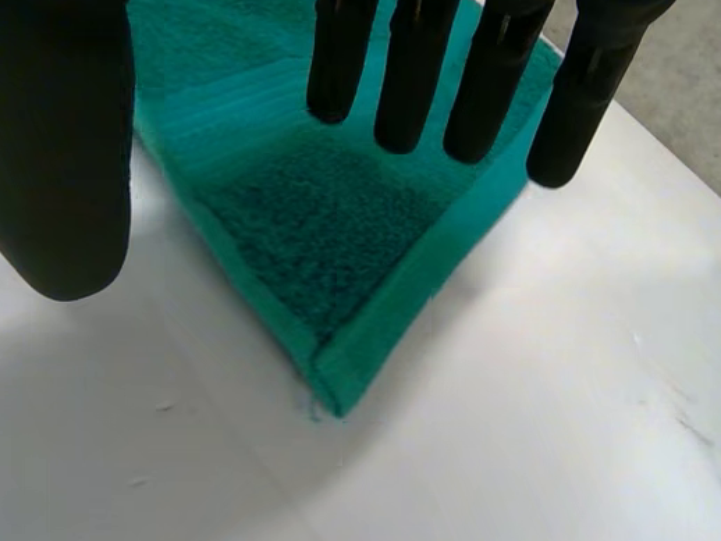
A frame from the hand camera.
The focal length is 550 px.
depth of point (x=434, y=334)
In centimetres, please.
That's 17.3cm.
Which of these two is further from the camera: point (x=220, y=360), point (x=679, y=399)?
Point (x=679, y=399), it's more distant.
I need the actual distance from point (x=171, y=284) to point (x=679, y=399), not the on-screen one. In centimetres, please.
It's about 19.8cm.
What's the distance between point (x=649, y=205) and point (x=434, y=334), in centimetres?
Roughly 26.1cm in a straight line.
Where along the depth axis is point (x=649, y=205), counting from the camera, in centimetres?
36.4cm or so.
What's the range from the camera to point (x=198, y=473), in centimetres?
Around 11.2cm.
